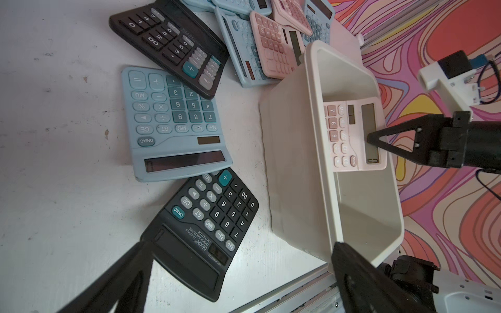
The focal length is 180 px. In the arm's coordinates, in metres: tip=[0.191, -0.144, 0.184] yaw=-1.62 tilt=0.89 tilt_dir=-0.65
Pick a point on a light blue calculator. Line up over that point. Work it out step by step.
Light blue calculator: at (176, 138)
Going straight down, the gripper lands at: (180, 222)
Gap right in the picture ≈ -0.014 m
Gap up in the picture ≈ 0.096 m
Picture right, in the arm's axes = (cos(yaw), sin(yaw)) = (cos(-1.62), sin(-1.62)) = (-0.049, -0.999)
Picture up, in the arm's axes = (-sin(yaw), cos(yaw)) = (0.999, -0.049)
Move = gap right × picture right + gap up × picture up = -0.014 × (-0.049, -0.999) + 0.096 × (0.999, -0.049) = (0.097, 0.009) m
New position = tip + move = (0.191, -0.144) + (0.097, 0.009) = (0.288, -0.135) m
Length of the move = √(0.097² + 0.009²) = 0.097 m
Already lined up (within 0.02 m)? 0.097 ≥ 0.02, so no
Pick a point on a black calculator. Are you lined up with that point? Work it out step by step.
Black calculator: at (160, 27)
Going straight down, the gripper lands at: (180, 222)
Gap right in the picture ≈ -0.049 m
Gap up in the picture ≈ 0.215 m
Picture right, in the arm's axes = (cos(yaw), sin(yaw)) = (cos(-1.62), sin(-1.62)) = (-0.049, -0.999)
Picture up, in the arm's axes = (-sin(yaw), cos(yaw)) = (0.999, -0.049)
Move = gap right × picture right + gap up × picture up = -0.049 × (-0.049, -0.999) + 0.215 × (0.999, -0.049) = (0.217, 0.038) m
New position = tip + move = (0.191, -0.144) + (0.217, 0.038) = (0.408, -0.106) m
Length of the move = √(0.217² + 0.038²) = 0.220 m
Lined up (within 0.02 m)? 0.220 ≥ 0.02, so no
